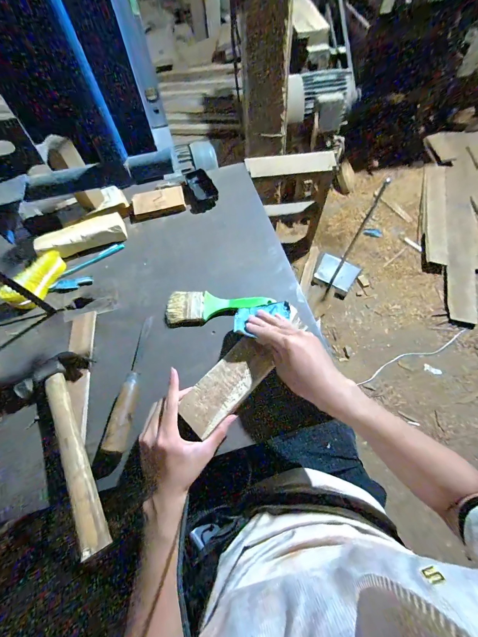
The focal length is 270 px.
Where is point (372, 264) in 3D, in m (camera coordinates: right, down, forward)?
(0.756, -0.305, 1.527)

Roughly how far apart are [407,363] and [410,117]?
1.29 metres

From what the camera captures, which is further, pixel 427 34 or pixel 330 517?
pixel 427 34

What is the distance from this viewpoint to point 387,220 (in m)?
1.62

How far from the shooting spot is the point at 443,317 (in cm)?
132.7

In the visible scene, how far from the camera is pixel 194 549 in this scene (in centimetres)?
41.5

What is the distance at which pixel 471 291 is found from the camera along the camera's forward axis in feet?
4.54

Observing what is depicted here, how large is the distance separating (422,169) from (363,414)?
182.5cm

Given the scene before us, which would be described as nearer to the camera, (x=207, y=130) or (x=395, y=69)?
(x=395, y=69)

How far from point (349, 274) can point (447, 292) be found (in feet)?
1.61

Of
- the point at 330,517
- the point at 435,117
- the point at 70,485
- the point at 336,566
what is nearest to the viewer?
the point at 336,566

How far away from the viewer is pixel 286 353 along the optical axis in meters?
0.36

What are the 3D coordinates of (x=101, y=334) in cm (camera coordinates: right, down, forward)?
(-24.6, 2.9, 48.3)

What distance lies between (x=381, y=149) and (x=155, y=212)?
1549 mm

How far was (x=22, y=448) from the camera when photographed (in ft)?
1.32

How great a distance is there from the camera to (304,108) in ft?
3.76

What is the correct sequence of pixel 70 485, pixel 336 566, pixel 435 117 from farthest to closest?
pixel 435 117, pixel 70 485, pixel 336 566

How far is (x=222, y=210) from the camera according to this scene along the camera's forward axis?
632 millimetres

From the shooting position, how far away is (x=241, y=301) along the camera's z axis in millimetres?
494

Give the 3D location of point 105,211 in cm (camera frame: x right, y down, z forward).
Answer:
(-28.9, -23.2, 58.4)

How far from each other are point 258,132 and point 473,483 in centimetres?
125.9

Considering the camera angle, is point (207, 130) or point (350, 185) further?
point (207, 130)

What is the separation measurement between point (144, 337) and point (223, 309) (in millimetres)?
149
